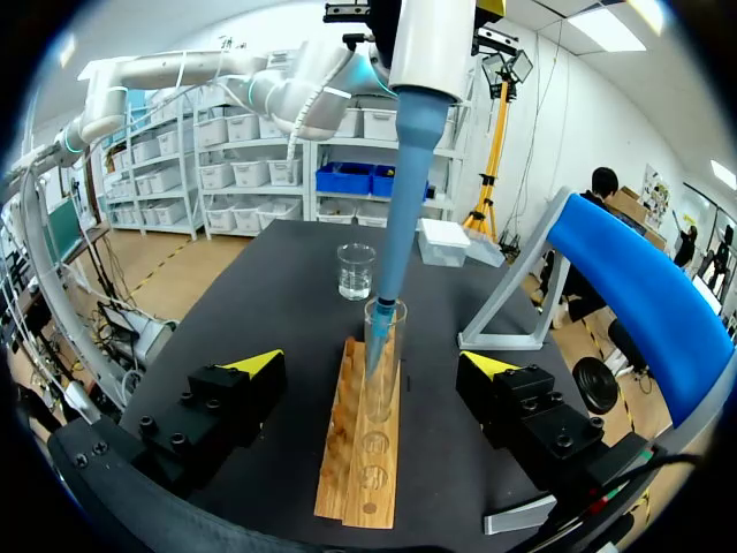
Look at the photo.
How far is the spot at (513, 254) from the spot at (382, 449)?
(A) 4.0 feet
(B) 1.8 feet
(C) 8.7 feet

C

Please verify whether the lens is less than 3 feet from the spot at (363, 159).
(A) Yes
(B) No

B

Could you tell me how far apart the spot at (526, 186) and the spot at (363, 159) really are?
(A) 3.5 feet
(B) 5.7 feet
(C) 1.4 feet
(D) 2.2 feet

B

